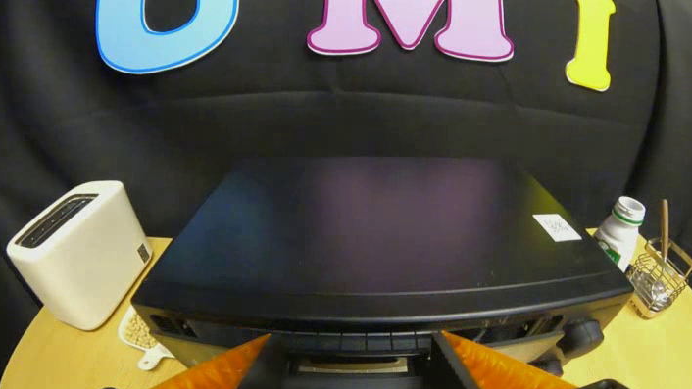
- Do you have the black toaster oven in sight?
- Yes
